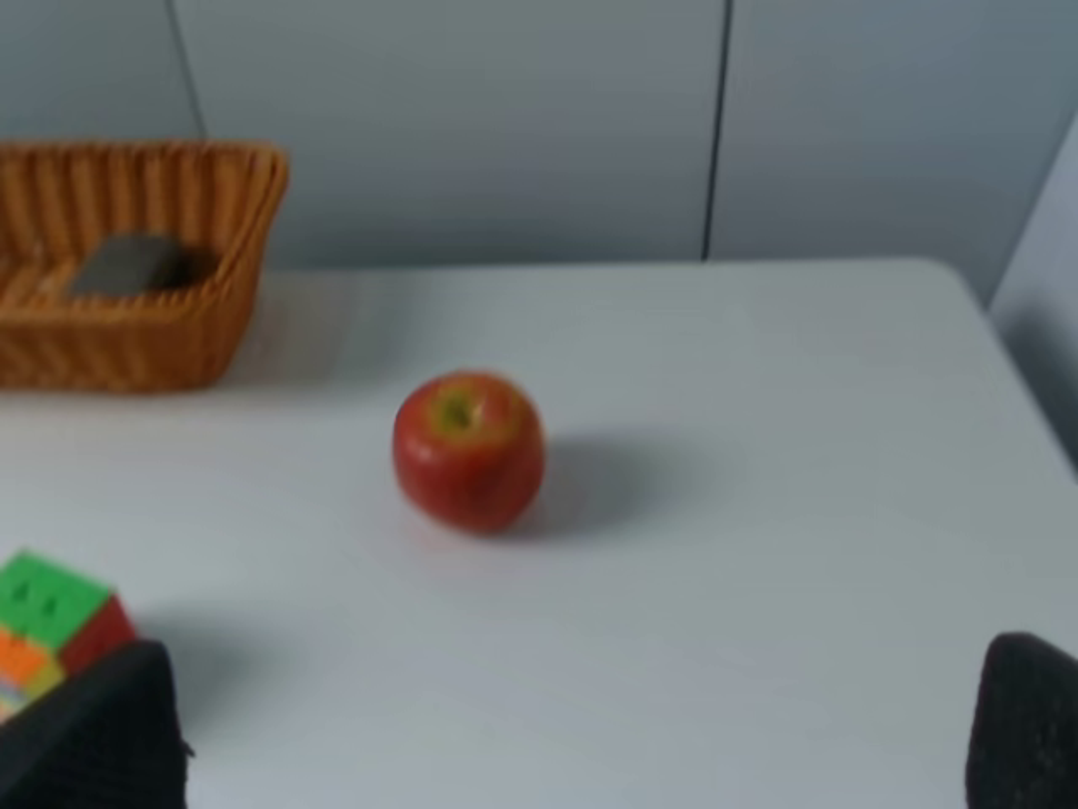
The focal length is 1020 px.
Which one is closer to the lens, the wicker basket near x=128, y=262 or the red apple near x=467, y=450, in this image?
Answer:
The red apple.
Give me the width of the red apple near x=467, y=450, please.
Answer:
7.4 cm.
